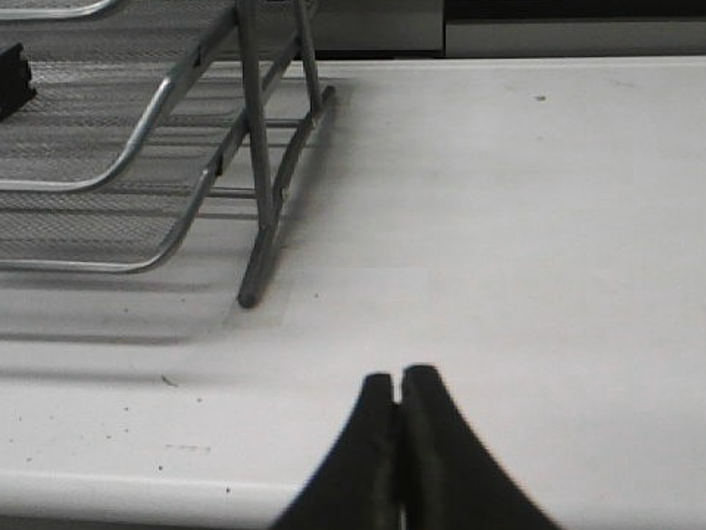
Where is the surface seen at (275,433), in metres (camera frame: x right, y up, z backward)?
(-0.034, -0.074, -0.326)

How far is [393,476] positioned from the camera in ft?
0.28

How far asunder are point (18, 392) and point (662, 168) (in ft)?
1.33

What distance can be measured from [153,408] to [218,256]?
0.383 ft

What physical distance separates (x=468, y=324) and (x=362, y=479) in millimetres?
296

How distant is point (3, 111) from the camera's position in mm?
370

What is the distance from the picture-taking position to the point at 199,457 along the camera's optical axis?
0.32m

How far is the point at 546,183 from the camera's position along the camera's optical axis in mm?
476

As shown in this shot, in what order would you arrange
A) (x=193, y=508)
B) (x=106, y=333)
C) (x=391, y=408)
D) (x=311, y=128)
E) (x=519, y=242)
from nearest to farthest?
(x=391, y=408) < (x=193, y=508) < (x=106, y=333) < (x=519, y=242) < (x=311, y=128)

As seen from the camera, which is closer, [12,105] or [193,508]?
[193,508]

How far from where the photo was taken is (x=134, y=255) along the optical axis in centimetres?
37.2

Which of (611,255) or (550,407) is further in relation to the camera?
(611,255)

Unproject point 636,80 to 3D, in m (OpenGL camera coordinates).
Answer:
(0.239, 0.156, -0.595)

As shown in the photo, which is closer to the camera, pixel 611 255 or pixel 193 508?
pixel 193 508

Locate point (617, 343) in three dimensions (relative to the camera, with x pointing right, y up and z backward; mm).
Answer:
(129, -38, -351)

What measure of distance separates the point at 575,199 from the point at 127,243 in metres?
0.27

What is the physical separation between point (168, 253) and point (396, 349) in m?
0.12

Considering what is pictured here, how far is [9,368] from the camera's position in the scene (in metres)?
0.37

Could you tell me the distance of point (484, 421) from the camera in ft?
1.05

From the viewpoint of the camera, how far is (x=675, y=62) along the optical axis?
0.62 metres

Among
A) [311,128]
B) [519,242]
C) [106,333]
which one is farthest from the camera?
[311,128]

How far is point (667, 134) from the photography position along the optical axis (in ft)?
1.69

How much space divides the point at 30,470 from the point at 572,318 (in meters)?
0.26
